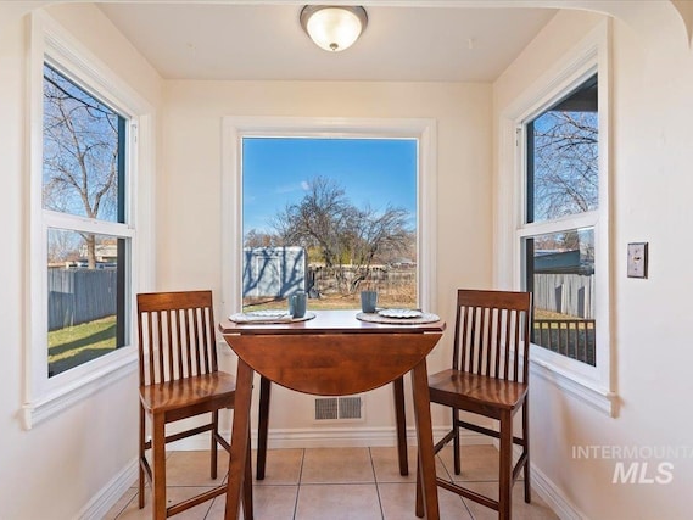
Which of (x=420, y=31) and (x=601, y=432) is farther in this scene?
(x=420, y=31)

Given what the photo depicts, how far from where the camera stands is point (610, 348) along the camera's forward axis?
4.88 feet

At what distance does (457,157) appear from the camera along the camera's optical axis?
97.2 inches

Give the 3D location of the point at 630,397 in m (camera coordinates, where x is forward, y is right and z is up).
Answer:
(1.40, 1.01, -0.49)

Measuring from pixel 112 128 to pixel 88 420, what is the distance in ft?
4.76

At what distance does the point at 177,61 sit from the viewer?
6.97 feet

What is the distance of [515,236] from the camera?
7.53ft

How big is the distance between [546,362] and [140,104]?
8.30 ft

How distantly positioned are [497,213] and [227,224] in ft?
5.53

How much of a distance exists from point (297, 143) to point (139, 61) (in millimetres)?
988

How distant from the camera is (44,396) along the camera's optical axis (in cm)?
139

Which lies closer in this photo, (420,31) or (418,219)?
(420,31)

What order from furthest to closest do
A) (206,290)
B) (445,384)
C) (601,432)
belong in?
(206,290) > (445,384) > (601,432)

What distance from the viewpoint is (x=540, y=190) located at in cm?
214

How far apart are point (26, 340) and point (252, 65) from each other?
5.74ft

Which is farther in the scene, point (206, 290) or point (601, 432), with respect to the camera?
point (206, 290)

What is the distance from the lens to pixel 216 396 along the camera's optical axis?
1666mm

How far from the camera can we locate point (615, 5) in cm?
120

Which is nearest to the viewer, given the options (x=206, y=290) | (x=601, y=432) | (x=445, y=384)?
(x=601, y=432)

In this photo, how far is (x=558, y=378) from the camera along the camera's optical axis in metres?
1.81

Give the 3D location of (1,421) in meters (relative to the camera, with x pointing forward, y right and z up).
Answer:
(1.22, -1.14, -0.53)

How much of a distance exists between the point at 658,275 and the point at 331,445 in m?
1.94

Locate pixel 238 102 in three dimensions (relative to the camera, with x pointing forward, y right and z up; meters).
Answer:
(2.37, -0.68, 0.98)
